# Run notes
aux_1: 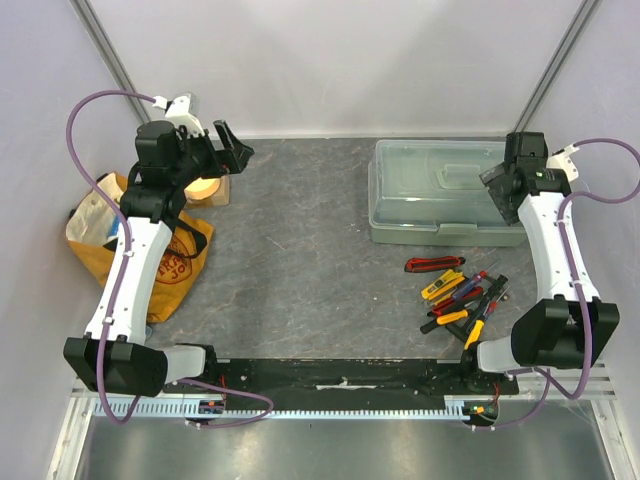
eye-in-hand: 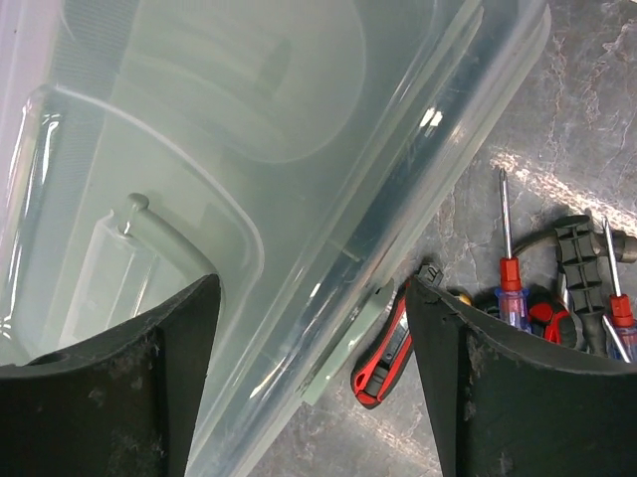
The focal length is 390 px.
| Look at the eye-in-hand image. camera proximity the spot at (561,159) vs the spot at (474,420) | the spot at (474,420) |
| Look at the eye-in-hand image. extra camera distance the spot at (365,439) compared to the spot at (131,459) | 32.5 cm |
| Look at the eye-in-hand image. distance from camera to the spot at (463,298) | 32.9 cm |
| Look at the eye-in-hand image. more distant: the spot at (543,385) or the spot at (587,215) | the spot at (587,215) |
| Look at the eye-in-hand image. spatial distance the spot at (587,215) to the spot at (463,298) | 11.2 cm |
